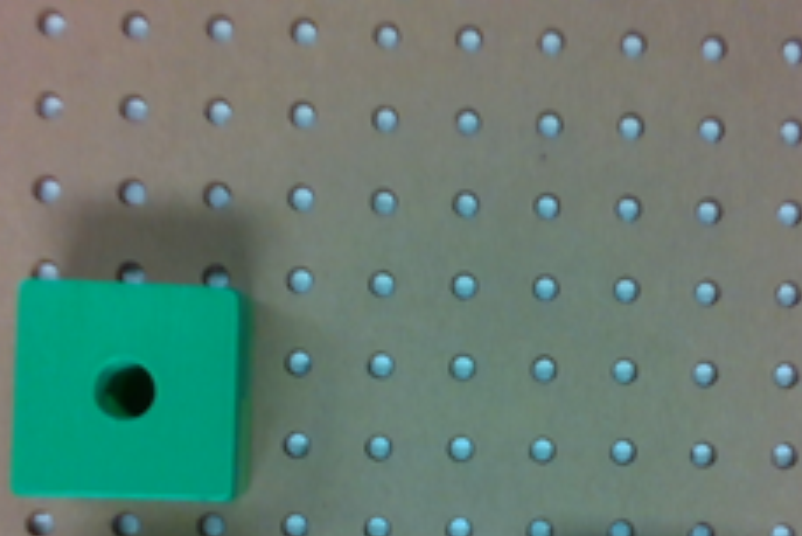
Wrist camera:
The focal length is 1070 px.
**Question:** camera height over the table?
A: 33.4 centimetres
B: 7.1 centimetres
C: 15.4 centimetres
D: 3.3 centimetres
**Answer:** A

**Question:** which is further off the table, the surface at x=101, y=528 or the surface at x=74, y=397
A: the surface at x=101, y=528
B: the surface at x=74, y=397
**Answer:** B

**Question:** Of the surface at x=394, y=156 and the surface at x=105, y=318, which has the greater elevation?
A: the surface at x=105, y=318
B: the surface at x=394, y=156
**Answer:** A

